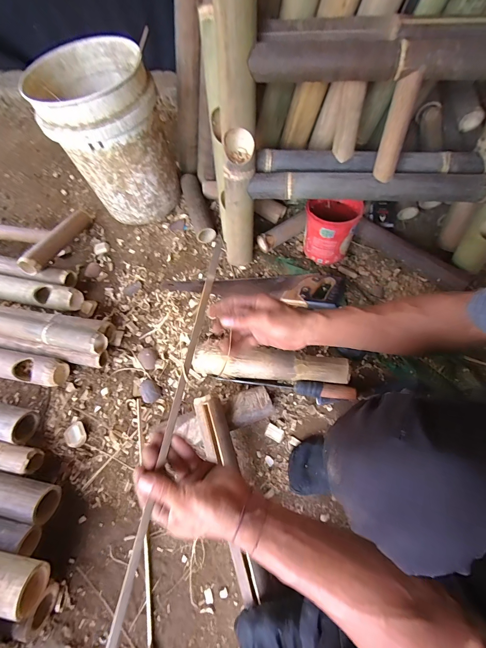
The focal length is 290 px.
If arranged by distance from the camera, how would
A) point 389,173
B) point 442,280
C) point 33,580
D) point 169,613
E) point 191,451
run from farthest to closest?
point 442,280 → point 389,173 → point 169,613 → point 33,580 → point 191,451

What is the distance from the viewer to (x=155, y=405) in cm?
70.6

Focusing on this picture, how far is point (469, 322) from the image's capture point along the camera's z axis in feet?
1.213

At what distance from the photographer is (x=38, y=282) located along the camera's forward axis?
812 mm

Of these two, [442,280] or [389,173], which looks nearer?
[389,173]

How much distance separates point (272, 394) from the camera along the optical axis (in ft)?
2.286

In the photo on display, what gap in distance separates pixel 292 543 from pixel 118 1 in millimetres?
1986

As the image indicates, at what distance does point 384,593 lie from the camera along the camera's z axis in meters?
0.265

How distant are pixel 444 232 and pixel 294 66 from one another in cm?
58.6

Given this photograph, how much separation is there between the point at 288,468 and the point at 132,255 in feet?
2.456

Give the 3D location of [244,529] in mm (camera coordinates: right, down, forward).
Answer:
(2, 205, 288)

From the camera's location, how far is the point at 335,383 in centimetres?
66.1

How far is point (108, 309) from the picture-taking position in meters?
0.833

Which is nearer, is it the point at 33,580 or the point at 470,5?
the point at 33,580

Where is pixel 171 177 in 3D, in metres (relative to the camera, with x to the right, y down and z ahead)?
(-0.223, -0.456, 0.898)

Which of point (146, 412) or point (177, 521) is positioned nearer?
point (177, 521)

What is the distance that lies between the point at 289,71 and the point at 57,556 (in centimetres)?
105.2

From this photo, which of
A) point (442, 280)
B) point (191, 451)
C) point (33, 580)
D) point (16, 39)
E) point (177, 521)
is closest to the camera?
point (177, 521)

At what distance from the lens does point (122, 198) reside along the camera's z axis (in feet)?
2.805

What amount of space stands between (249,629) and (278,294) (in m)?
0.652

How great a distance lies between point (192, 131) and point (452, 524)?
106.3 cm

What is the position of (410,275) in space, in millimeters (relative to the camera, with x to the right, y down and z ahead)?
(475, -137, 816)

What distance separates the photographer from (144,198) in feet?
2.853
